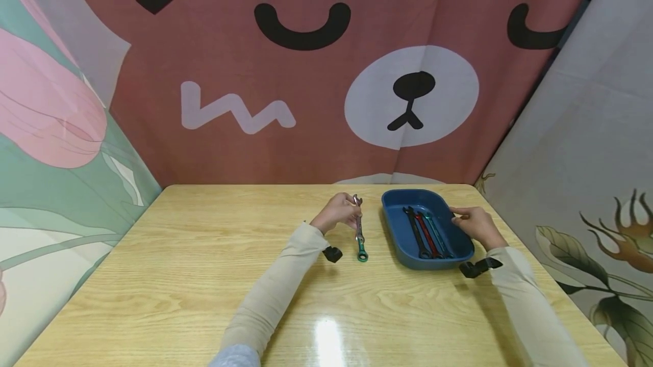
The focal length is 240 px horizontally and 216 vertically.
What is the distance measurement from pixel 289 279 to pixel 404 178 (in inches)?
21.47

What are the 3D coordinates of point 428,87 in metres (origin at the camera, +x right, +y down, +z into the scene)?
(0.252, -0.260, 0.584)

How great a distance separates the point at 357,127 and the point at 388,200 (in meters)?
0.230

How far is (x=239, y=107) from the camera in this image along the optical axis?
599 millimetres

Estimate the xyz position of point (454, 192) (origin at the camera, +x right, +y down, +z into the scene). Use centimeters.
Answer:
(41.0, 2.9, 75.8)

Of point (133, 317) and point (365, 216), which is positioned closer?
point (133, 317)

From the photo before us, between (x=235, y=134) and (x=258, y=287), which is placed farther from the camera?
(x=235, y=134)

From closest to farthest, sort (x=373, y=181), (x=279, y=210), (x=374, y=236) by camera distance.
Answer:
(x=374, y=236) → (x=279, y=210) → (x=373, y=181)

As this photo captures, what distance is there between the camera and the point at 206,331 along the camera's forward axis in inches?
17.13

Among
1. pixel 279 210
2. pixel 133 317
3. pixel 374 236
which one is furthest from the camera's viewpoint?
pixel 279 210

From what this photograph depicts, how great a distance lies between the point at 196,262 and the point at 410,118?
0.652 metres

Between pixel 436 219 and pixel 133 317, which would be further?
pixel 436 219

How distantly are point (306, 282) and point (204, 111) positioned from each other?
1.704ft

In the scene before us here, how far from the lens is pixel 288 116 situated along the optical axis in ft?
2.004

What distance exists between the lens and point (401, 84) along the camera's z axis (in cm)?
57.1

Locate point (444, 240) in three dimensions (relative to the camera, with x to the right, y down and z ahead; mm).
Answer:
(296, 156, 592)

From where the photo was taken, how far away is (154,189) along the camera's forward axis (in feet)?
2.443

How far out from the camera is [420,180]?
80.7 centimetres

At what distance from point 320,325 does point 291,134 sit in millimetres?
488

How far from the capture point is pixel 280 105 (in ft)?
1.940

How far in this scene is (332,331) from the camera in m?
0.430

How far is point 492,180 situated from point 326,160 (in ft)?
1.623

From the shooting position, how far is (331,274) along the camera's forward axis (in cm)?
52.5
